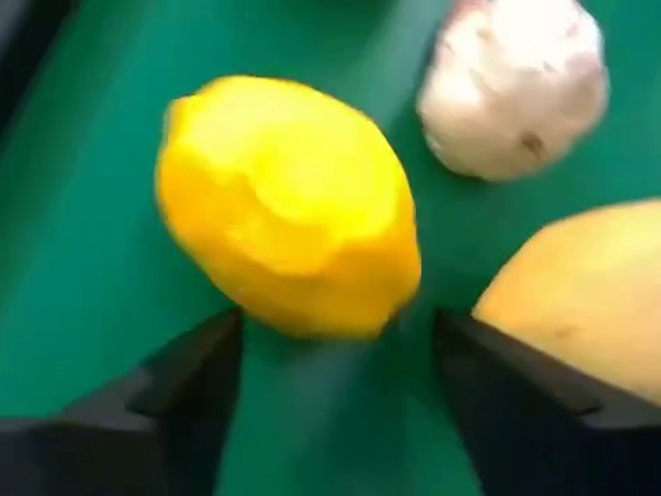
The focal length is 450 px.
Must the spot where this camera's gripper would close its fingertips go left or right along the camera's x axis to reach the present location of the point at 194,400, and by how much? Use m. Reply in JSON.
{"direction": "left", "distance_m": 0.025}

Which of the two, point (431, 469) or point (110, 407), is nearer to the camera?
point (110, 407)

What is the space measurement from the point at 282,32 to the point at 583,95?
0.085m

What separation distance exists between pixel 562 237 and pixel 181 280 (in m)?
0.088

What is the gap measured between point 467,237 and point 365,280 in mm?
60

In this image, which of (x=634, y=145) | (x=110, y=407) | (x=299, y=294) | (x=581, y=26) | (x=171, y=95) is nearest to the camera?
(x=110, y=407)

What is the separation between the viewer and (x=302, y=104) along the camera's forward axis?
0.272ft

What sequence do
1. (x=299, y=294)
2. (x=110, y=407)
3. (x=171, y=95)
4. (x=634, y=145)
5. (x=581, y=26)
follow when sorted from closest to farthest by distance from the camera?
(x=110, y=407) → (x=299, y=294) → (x=581, y=26) → (x=171, y=95) → (x=634, y=145)

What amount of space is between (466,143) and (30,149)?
0.375 feet

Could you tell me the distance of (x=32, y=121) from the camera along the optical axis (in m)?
0.115

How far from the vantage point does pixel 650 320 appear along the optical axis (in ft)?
0.250

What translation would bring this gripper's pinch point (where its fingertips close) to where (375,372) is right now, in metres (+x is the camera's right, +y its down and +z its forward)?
(0.008, 0.013, 0.009)

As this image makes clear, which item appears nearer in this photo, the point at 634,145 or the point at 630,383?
the point at 630,383

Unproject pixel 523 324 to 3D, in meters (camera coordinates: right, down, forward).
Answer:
(0.036, 0.014, 0.084)

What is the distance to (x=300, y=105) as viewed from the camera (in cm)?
8.3

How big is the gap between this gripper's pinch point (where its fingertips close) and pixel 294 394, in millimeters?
22

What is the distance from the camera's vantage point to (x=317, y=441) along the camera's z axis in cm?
11.2

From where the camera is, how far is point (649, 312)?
0.251 ft

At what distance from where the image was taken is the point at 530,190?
0.463 ft

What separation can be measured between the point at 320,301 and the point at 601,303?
4.8 centimetres

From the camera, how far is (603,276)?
8.0cm

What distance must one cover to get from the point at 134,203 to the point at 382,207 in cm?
7.1

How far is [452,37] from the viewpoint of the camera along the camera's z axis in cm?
10.8

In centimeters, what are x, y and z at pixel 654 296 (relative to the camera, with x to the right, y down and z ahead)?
(5.4, 0.8, 7.7)

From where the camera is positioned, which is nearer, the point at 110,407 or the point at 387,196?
the point at 110,407

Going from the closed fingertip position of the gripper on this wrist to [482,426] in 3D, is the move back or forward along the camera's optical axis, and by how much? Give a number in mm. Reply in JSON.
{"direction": "back", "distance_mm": 25}

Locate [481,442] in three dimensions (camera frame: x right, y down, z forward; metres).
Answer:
(0.028, 0.037, 0.085)
